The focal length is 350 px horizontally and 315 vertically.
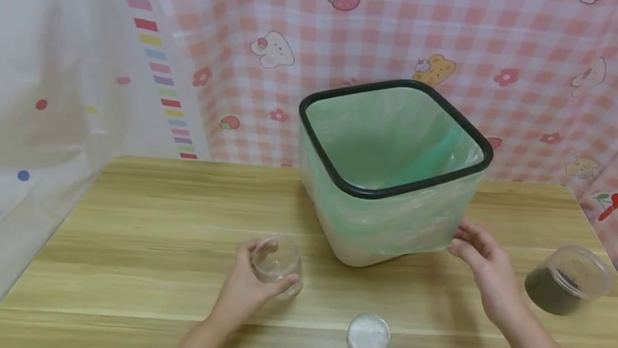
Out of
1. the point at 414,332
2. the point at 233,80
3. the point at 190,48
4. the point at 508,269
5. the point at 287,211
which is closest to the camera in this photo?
the point at 508,269

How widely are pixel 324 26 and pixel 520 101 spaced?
351 mm

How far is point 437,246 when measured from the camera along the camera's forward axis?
0.458m

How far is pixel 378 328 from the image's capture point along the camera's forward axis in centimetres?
52.2

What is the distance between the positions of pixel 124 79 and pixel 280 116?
0.884 ft

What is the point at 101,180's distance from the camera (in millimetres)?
746

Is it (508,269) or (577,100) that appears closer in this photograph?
(508,269)

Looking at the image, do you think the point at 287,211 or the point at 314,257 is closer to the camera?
the point at 314,257

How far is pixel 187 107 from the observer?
66.3 cm

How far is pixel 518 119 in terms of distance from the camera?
57.7cm

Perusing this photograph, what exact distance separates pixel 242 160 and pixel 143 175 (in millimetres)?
197

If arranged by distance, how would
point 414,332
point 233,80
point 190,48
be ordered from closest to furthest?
point 190,48, point 414,332, point 233,80

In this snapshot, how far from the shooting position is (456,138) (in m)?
0.478

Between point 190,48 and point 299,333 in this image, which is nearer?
point 190,48

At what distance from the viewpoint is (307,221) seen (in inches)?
27.10

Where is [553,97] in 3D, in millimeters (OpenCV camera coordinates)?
(402, -138, 523)

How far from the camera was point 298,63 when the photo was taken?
1.800 feet

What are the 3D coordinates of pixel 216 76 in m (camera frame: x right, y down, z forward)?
(-0.146, -0.174, 0.563)

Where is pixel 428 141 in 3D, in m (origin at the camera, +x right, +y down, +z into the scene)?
(0.189, -0.057, 0.533)

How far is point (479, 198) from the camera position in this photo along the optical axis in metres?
0.702

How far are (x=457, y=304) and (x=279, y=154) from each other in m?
0.452

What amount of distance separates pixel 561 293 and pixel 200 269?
23.89 inches

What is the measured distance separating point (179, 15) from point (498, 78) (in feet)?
1.542
